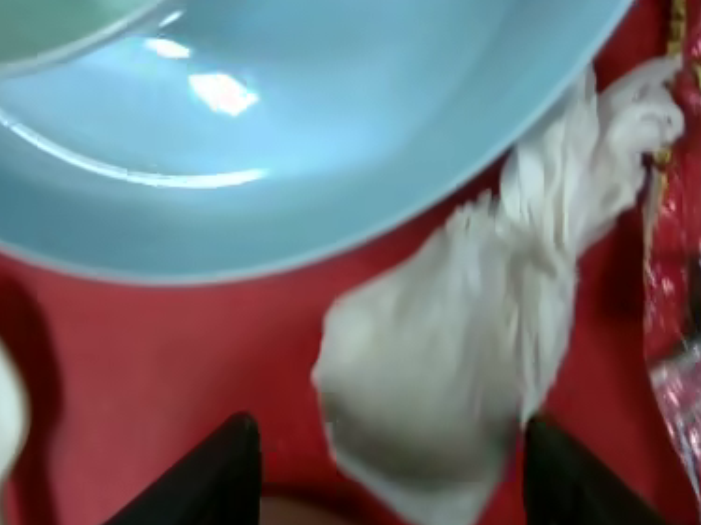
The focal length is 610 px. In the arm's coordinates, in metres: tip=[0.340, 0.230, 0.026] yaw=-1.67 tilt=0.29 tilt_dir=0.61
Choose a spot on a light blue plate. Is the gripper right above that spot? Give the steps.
Light blue plate: pixel (223, 148)
Going straight down, the gripper lands at: (397, 418)
Offset right in the image ~ -0.040 m
Offset up in the image ~ 0.042 m
Image right, in the arm's axes = (cos(yaw), sin(yaw)) = (cos(-1.67), sin(-1.67)) = (-0.099, -0.995)
Image up, in the arm's axes = (-sin(yaw), cos(yaw)) = (0.995, -0.099)
Move = offset right * image right + offset up * image up = -0.040 * (-0.099, -0.995) + 0.042 * (0.995, -0.099) = (0.046, 0.036) m
New position = tip + move = (0.340, 0.230) + (0.046, 0.036) = (0.386, 0.266) m
Length of the move = sqrt(0.046**2 + 0.036**2) = 0.058 m
Lined up (within 0.02 m)? 0.058 >= 0.02, so no
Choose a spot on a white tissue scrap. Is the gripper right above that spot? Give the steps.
White tissue scrap: pixel (447, 333)
Going straight down, the gripper lands at: (397, 418)
Offset right in the image ~ 0.008 m
Offset up in the image ~ 0.015 m
Image right, in the arm's axes = (cos(yaw), sin(yaw)) = (cos(-1.67), sin(-1.67)) = (-0.099, -0.995)
Image up, in the arm's axes = (-sin(yaw), cos(yaw)) = (0.995, -0.099)
Move = offset right * image right + offset up * image up = 0.008 * (-0.099, -0.995) + 0.015 * (0.995, -0.099) = (0.014, -0.009) m
New position = tip + move = (0.340, 0.230) + (0.014, -0.009) = (0.354, 0.221) m
Length of the move = sqrt(0.014**2 + (-0.009)**2) = 0.017 m
Lined up (within 0.02 m)? 0.017 < 0.02, so yes
